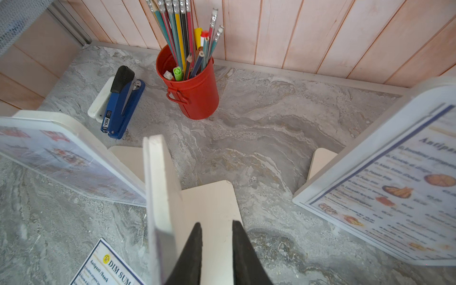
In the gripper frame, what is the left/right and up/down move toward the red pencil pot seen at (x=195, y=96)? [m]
Left 0.044 m and up 0.026 m
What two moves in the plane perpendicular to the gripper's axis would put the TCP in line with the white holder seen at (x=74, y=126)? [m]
Left 0.123 m and up 0.038 m
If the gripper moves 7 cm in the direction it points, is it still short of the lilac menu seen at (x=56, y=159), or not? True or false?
True
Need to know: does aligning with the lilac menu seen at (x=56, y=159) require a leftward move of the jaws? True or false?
True
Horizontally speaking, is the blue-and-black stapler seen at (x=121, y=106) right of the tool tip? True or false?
False
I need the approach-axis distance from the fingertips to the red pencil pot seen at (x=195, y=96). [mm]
Around 223 mm
